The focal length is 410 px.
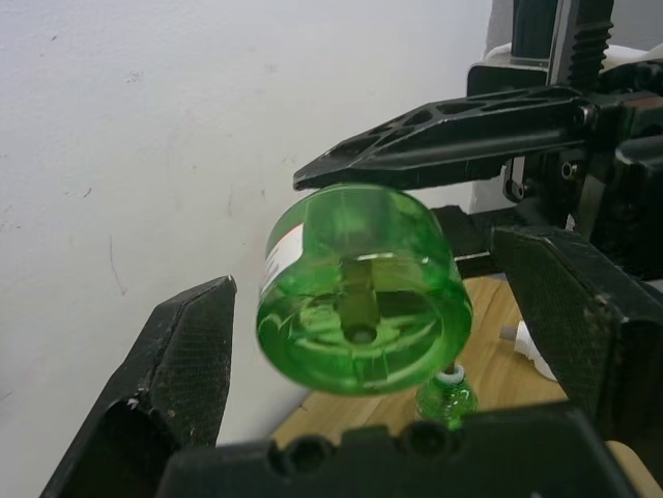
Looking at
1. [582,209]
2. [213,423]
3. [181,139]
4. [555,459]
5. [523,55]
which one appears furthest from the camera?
[181,139]

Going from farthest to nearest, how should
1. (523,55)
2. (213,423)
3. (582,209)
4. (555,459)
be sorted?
(523,55) > (582,209) > (213,423) > (555,459)

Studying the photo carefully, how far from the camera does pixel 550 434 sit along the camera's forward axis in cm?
5.2

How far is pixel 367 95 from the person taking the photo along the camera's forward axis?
0.334 metres

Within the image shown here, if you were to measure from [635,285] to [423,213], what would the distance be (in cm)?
4.2

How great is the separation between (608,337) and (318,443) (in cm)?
4.7

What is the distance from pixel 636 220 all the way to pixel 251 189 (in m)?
0.198

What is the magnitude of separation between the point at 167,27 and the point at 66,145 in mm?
70

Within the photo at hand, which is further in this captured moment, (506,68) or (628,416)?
(506,68)

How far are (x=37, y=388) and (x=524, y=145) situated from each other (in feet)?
0.672

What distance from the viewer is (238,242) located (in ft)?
0.823

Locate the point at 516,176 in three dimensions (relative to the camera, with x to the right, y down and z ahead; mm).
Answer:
(60, -23, 134)

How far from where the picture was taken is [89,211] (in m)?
0.173

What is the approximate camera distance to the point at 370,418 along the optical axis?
333 mm

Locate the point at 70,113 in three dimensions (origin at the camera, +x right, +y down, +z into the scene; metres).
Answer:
(-0.102, -0.052, 0.157)

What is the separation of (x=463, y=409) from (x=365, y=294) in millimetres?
291

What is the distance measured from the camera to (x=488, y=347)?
416mm

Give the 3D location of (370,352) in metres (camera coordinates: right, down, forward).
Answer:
(0.008, 0.023, 0.090)

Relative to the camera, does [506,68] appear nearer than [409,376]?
No

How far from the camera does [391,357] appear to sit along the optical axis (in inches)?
3.62

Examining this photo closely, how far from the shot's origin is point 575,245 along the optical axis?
8.1cm

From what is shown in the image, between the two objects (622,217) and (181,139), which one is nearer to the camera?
(622,217)

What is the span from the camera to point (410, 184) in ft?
0.326
